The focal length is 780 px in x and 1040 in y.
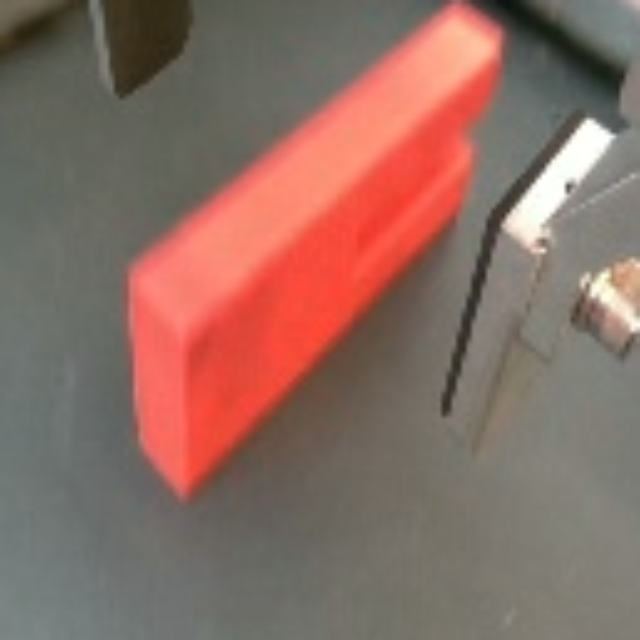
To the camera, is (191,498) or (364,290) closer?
(191,498)

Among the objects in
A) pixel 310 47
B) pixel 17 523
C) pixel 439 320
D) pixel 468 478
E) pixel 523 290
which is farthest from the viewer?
pixel 310 47

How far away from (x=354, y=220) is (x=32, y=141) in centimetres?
9.9

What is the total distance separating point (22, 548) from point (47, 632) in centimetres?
1.5

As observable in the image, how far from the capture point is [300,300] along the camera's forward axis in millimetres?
159

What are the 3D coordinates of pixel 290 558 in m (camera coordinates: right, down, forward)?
(-0.006, 0.036, 0.156)

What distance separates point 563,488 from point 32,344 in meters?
0.122

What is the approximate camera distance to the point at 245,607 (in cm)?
14.9

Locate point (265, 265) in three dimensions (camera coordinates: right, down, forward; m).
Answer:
(-0.010, -0.007, 0.142)

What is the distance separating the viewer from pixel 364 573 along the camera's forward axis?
0.156m

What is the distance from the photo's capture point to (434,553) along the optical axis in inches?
6.34

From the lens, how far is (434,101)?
17.1 centimetres

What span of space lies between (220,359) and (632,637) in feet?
0.302

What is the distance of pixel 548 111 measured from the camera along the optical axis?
9.52 inches

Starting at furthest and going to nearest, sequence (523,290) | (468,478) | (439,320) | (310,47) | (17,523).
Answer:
1. (310,47)
2. (439,320)
3. (468,478)
4. (17,523)
5. (523,290)

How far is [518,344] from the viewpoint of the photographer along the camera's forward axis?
0.115 meters

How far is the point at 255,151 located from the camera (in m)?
0.217

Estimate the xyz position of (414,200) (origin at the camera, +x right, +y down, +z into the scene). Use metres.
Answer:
(0.022, -0.021, 0.188)

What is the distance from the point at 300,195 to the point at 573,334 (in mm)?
84

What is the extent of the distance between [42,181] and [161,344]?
8.5cm

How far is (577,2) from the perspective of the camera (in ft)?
0.816

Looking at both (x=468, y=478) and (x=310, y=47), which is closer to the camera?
(x=468, y=478)

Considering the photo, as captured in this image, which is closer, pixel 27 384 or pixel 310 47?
pixel 27 384
